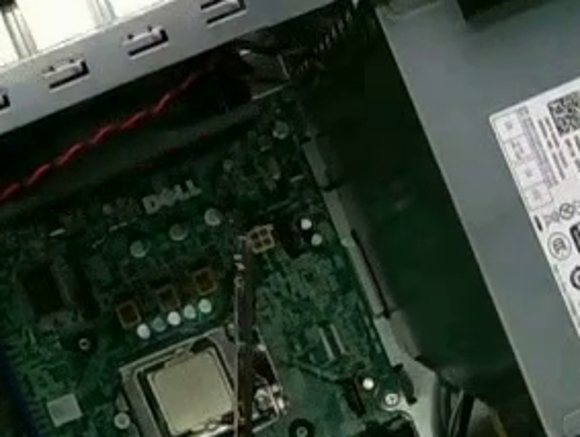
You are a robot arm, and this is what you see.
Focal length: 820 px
Any idea how far the grey power supply @ (570,239) is from point (550,161), in centimeters? Roughly is fine.
2cm
depth from camera for the grey power supply @ (570,239)
a) 46cm
b) 24cm
c) 87cm
b
What is the distance between the camera and point (533,308)?
a) 24cm
b) 15cm
c) 10cm
a
How far off is point (451,152) from whoever took this picture?
a) 23cm
b) 13cm
a
